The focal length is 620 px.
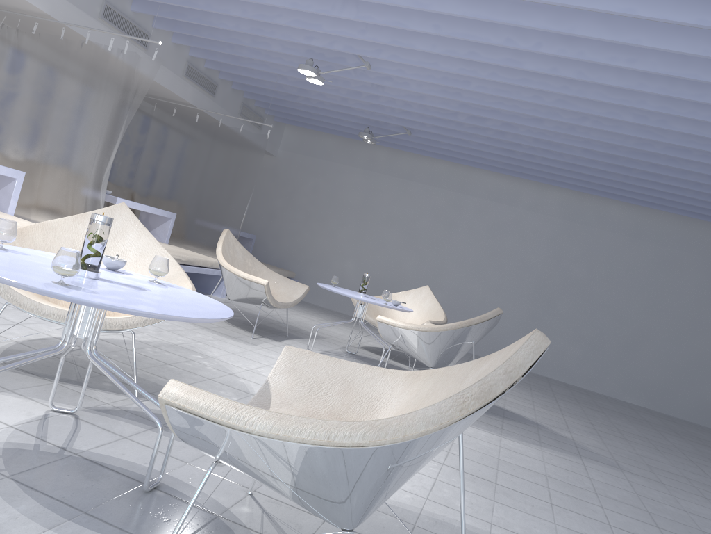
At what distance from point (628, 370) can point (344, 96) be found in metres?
5.10

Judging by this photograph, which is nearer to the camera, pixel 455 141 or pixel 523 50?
pixel 523 50

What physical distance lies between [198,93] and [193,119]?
1.09 ft

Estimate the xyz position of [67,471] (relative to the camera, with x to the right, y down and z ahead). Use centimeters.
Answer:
(-82, 58, 174)

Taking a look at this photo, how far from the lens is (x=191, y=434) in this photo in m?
1.26

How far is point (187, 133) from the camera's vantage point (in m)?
7.04

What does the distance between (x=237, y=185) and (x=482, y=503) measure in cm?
509

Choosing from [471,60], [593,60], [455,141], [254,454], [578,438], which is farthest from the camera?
[455,141]

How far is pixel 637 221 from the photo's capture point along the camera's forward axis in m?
8.17

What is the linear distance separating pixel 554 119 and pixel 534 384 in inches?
124

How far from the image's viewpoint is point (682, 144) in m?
5.09

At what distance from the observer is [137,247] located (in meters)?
2.96

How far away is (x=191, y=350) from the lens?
3731mm

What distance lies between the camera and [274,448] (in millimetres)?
1164

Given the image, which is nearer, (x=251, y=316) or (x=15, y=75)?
(x=15, y=75)

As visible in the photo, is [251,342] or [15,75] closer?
[251,342]

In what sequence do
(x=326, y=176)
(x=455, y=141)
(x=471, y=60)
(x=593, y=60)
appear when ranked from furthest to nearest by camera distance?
(x=326, y=176) > (x=455, y=141) > (x=471, y=60) > (x=593, y=60)

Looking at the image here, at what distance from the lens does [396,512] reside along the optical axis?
213 cm

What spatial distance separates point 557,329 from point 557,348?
0.83ft

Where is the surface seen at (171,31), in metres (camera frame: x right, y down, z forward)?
(-1.90, -2.43, 6.36)

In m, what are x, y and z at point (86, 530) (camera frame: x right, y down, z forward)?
(-0.64, 0.63, 1.47)

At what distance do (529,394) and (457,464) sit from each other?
11.2 ft

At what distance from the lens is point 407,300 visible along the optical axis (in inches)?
245
